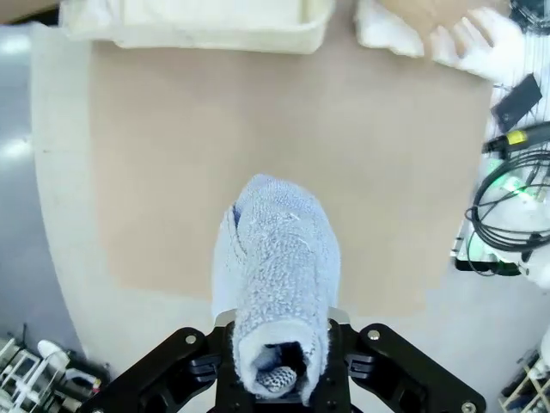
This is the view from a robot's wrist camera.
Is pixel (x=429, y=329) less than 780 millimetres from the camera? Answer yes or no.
no
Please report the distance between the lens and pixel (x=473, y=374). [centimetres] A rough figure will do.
about 183 centimetres
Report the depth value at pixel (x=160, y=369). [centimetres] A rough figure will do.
about 9 centimetres
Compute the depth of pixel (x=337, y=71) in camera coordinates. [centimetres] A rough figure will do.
about 36 centimetres
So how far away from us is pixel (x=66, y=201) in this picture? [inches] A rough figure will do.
about 57 inches
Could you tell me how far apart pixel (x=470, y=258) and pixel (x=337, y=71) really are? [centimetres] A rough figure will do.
about 53 centimetres
